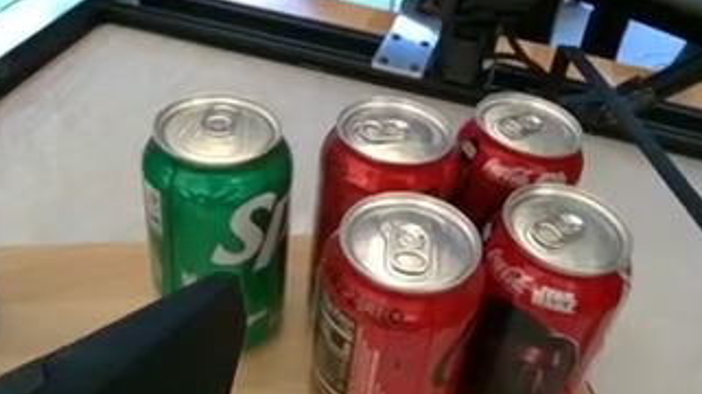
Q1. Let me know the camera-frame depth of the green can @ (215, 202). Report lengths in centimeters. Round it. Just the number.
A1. 29

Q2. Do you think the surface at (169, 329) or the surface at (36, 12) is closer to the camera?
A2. surface at (169, 329)

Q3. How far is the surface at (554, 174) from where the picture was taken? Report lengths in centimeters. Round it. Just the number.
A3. 32

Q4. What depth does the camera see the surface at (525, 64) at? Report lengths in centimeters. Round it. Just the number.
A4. 70

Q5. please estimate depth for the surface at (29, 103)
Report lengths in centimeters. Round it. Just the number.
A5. 60

